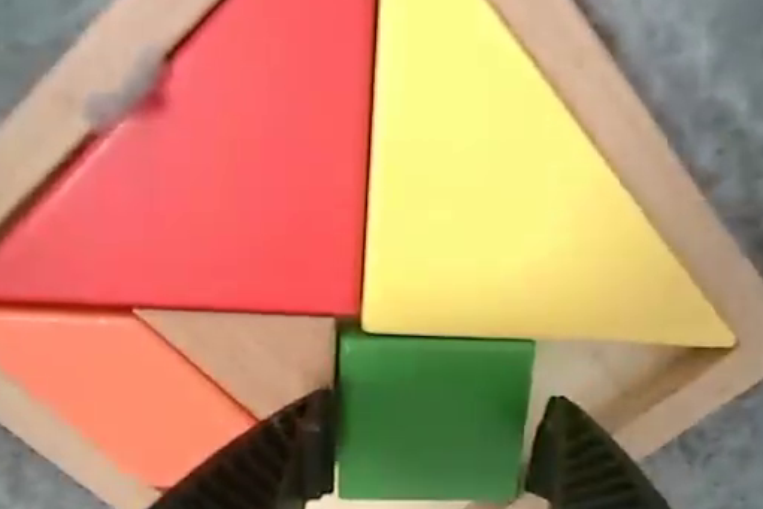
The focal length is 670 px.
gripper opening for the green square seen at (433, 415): 0.035 m
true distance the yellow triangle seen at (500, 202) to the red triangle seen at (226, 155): 0.046 m
